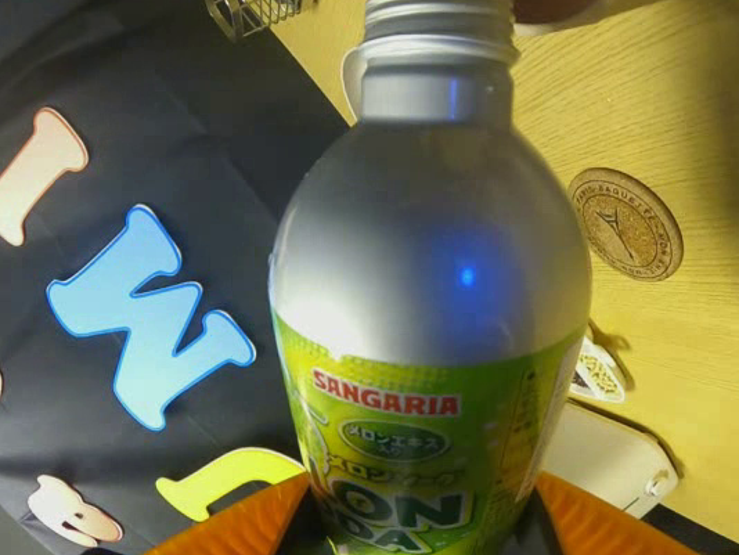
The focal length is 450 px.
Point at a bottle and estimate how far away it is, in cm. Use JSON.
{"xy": [431, 335], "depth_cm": 7.0}
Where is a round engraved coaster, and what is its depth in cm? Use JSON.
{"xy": [626, 223], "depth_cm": 31.8}
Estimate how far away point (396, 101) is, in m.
0.073
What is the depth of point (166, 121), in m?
0.626
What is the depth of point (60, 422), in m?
0.657
